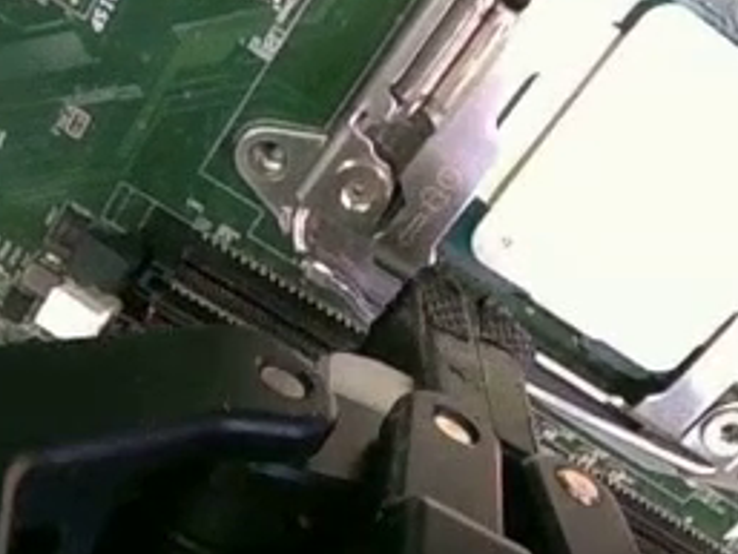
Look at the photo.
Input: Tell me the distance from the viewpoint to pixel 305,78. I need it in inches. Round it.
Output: 6
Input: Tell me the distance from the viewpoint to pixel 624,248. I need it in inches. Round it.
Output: 6
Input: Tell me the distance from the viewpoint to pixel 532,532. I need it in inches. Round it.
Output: 4
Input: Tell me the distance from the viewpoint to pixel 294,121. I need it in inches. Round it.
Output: 6
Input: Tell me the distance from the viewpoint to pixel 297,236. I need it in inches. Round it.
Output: 7
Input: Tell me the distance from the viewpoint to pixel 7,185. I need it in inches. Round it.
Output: 7
